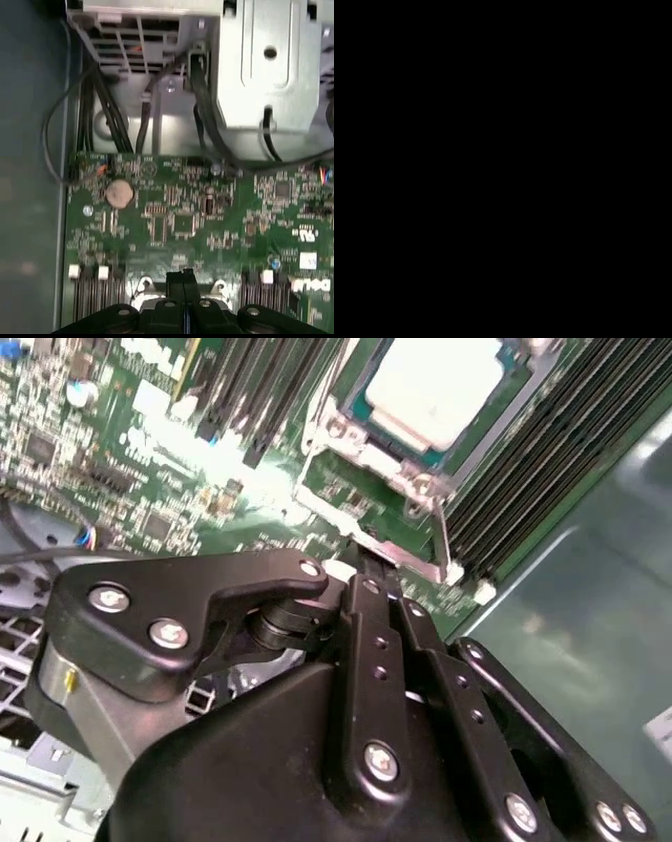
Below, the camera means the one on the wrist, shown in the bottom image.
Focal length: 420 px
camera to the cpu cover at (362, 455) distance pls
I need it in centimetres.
18
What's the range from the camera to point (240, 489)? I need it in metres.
0.19
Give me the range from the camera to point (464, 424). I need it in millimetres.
170
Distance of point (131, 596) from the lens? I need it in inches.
3
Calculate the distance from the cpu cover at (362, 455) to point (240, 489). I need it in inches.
2
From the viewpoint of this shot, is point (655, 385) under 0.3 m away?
Yep
